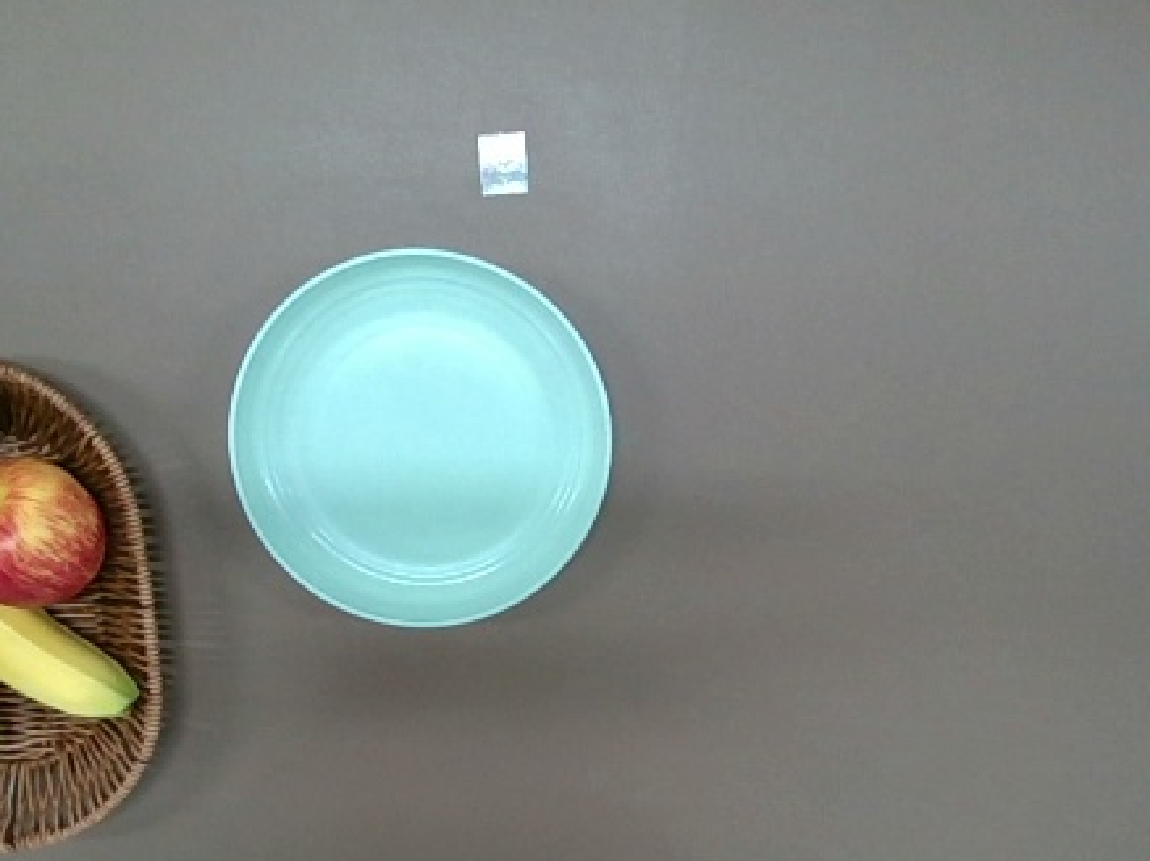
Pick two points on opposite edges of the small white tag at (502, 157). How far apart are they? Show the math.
True size ≈ 3.1 cm
Endpoints: (500, 132), (505, 195)
Size in the image = √((505 - 500)² + (195 - 132)²) = 63 px
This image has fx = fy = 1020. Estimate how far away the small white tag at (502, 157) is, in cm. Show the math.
Depth = focal length · true size / size in the image = 1020 · 3.1 / 63 = 50.2 cm
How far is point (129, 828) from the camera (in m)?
0.605
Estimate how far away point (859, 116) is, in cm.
51.0
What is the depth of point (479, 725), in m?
0.589
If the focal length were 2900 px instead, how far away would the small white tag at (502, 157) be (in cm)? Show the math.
Depth = focal length · true size / size in the image = 2900 · 3.1 / 63 = 142.7 cm
